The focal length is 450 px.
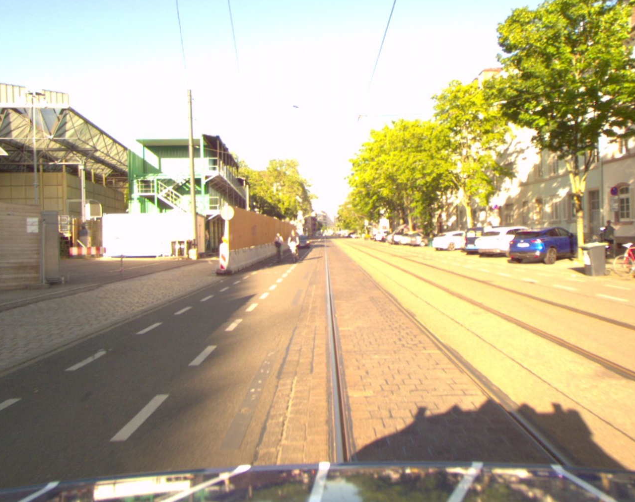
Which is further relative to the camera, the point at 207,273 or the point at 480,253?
the point at 480,253

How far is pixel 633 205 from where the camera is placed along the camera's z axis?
2168 centimetres

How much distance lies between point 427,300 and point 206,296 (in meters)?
6.57

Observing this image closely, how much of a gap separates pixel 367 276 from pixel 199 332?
777 cm

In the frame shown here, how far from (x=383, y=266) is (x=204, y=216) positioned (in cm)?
1741

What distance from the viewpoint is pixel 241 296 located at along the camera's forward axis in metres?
12.7

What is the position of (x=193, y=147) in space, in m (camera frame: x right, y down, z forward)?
(-8.01, -6.74, 29.19)

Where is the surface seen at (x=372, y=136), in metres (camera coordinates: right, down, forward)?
(7.46, -15.58, 60.56)

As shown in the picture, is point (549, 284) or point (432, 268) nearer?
point (549, 284)

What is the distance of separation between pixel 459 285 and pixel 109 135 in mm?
28772

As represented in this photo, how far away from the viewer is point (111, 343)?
7.61 metres

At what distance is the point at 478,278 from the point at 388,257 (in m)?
10.6

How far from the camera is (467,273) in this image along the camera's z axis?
1461cm

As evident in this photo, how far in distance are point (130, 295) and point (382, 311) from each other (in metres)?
8.29

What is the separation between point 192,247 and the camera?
29.9m

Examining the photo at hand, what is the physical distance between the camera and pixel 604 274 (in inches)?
553

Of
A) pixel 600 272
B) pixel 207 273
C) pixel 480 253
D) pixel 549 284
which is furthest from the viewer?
pixel 480 253

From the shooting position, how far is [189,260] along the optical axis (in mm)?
28029

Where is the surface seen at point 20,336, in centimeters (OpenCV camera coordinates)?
(-524, 151, 814)

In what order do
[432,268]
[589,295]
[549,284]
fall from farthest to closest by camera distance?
[432,268], [549,284], [589,295]

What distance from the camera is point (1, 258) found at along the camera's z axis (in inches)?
506

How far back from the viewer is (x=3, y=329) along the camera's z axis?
870 cm

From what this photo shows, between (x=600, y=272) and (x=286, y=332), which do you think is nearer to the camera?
(x=286, y=332)
